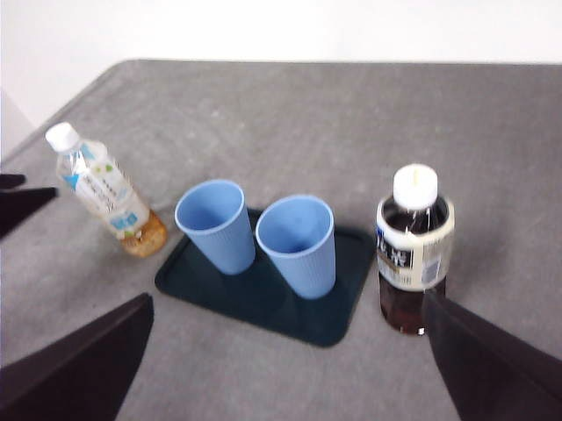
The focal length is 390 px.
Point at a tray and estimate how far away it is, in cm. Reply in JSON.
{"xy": [263, 294], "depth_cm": 48.3}
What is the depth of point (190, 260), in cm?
54.2
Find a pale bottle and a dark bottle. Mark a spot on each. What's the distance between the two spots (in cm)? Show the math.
Pale bottle: pixel (106, 193), depth ≈ 47.4 cm
Dark bottle: pixel (412, 246), depth ≈ 30.1 cm
Gap across the image ≈ 31.4 cm
Depth gap = 47.4 − 30.1 = 17.3 cm
Total distance = √(gap across the image² + depth gap²) = √(31.4² + 17.3²) = 35.9 cm
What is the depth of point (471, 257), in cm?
46.4
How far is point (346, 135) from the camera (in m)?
0.65
